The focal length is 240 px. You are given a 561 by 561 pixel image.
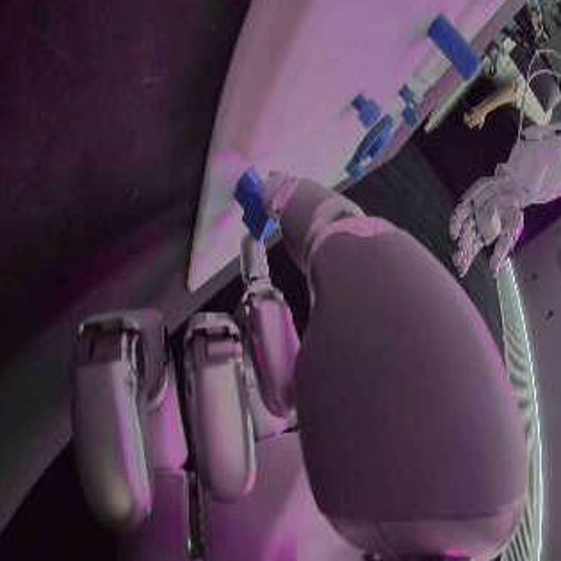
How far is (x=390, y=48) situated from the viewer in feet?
0.32

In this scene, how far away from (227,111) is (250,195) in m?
0.04

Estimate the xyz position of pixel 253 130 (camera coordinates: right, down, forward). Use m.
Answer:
(-0.011, -0.043, 0.081)

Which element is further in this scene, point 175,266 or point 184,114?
point 175,266

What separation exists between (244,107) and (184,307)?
0.552 ft

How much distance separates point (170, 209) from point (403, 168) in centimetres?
201.2

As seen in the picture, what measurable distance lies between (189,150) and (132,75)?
0.129 ft

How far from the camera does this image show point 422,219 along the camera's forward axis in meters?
1.50

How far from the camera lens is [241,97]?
2.98 inches

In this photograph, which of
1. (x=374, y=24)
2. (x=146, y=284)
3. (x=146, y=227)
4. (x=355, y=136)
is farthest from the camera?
(x=355, y=136)

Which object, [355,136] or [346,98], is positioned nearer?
[346,98]

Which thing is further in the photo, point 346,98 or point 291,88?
point 346,98

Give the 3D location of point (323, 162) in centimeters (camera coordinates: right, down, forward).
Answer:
(3.7, -8.6, 20.6)

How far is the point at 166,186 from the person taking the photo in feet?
0.31

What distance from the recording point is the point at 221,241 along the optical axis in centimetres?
16.4

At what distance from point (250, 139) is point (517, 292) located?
305.3cm

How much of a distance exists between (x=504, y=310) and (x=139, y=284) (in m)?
2.93

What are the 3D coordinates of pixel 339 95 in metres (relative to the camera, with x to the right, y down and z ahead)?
(0.026, -0.073, 0.102)

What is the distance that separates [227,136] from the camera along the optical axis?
8.9cm

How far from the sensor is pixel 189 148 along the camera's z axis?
8.9 centimetres

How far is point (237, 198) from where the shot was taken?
0.424 ft

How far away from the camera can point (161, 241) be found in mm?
118

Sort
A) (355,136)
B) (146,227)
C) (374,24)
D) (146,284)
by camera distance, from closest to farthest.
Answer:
1. (374,24)
2. (146,227)
3. (146,284)
4. (355,136)
